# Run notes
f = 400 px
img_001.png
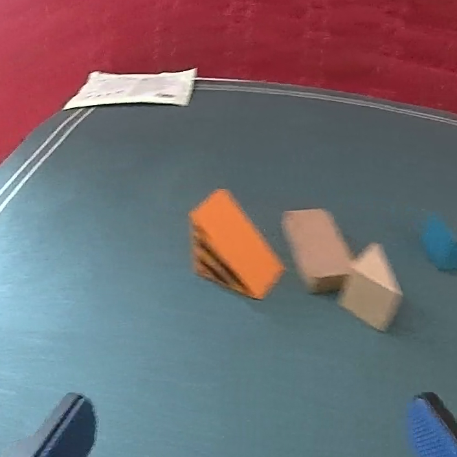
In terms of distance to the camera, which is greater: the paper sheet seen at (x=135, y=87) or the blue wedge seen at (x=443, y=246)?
That would be the paper sheet.

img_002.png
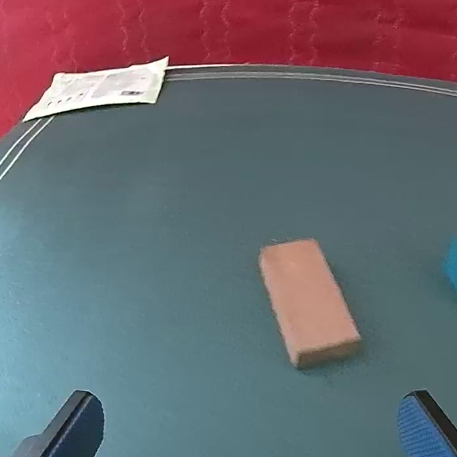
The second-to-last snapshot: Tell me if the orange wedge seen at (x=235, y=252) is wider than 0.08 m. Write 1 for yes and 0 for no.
0

